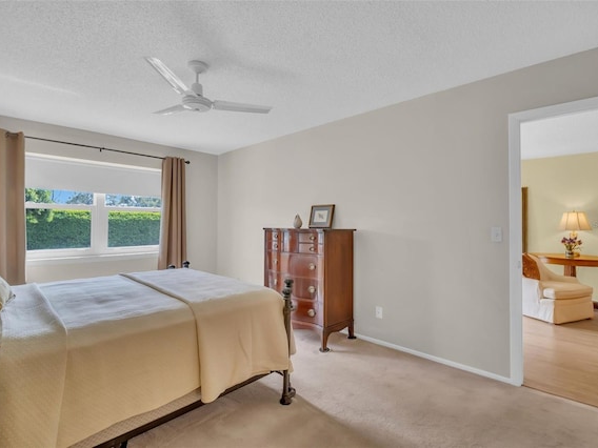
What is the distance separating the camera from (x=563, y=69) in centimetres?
225

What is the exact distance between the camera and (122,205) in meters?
4.46

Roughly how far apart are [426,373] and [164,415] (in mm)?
2014

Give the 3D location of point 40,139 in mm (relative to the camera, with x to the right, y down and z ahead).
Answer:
(-3111, -1020, 3625)

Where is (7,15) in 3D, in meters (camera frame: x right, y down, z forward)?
(-1.73, -1.24, 1.78)

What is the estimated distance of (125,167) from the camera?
14.5ft

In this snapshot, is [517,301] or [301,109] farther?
[301,109]

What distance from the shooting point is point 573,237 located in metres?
4.83

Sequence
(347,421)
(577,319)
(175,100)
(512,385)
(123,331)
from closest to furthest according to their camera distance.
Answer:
(123,331)
(347,421)
(512,385)
(175,100)
(577,319)

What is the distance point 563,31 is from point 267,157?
3322 mm

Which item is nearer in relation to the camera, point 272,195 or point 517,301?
point 517,301

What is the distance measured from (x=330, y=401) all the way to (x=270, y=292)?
852 mm

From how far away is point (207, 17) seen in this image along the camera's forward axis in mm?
1802

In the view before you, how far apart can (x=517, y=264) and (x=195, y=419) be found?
8.49 ft

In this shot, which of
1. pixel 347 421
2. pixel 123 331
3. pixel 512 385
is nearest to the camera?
pixel 123 331

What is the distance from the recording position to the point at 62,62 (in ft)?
7.52

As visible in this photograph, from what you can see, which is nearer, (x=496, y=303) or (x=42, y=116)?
(x=496, y=303)

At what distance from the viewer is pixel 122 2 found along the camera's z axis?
1692 mm

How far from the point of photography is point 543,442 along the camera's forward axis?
1.75m

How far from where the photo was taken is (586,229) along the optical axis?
4.79 meters

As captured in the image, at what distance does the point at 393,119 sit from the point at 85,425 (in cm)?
326

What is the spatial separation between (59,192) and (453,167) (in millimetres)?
4638

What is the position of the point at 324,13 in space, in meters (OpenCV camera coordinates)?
(0.15, -1.23, 1.78)
